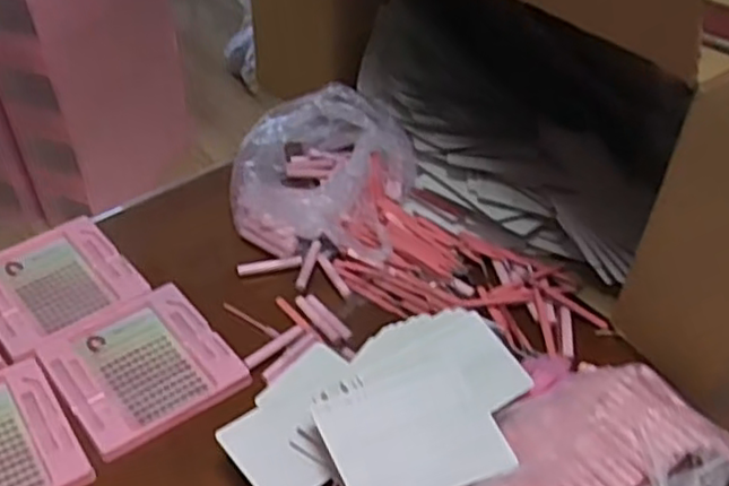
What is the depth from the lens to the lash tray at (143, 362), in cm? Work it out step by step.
Opposite edges: (71, 414), (217, 333)
Physical size across the line of sight ≈ 19.7 cm
Size in pixels = √((217 - 71)² + (414 - 333)²) = 167 px
Focal length ≈ 780 px
Distance from the camera = focal length · physical size / size in pixels = 780 · 19.7 / 167 = 92.0 cm
